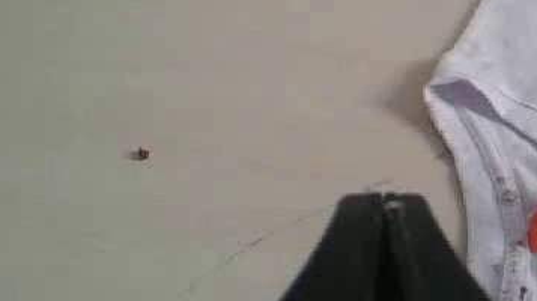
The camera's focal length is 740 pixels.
the collar located at (494,191) left or right of hand: Right.
